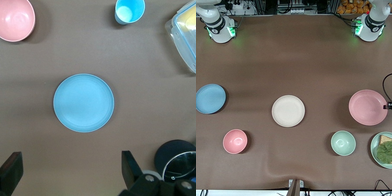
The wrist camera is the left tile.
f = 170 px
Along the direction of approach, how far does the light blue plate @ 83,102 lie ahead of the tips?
Around 406 millimeters
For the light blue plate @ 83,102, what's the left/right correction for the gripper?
Right by 15 millimeters
